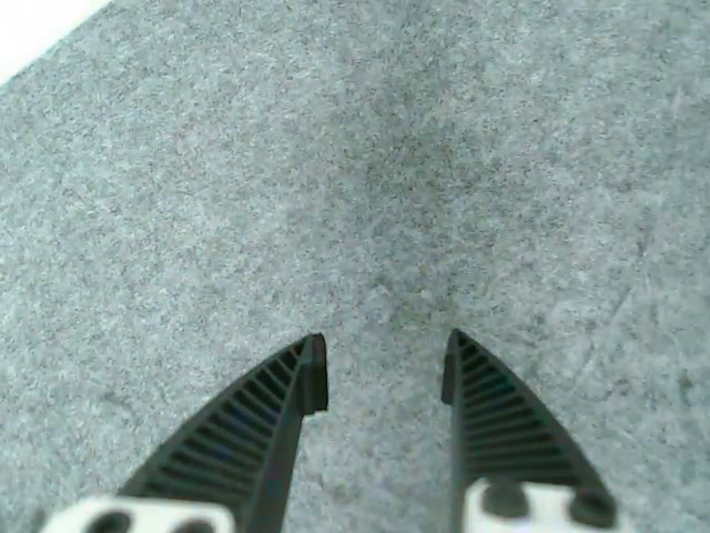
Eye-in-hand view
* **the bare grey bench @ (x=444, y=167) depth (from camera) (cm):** 25.2
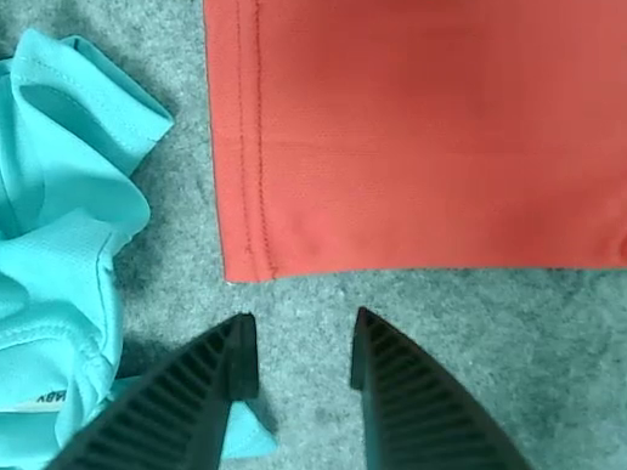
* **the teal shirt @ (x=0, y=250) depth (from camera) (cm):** 17.6
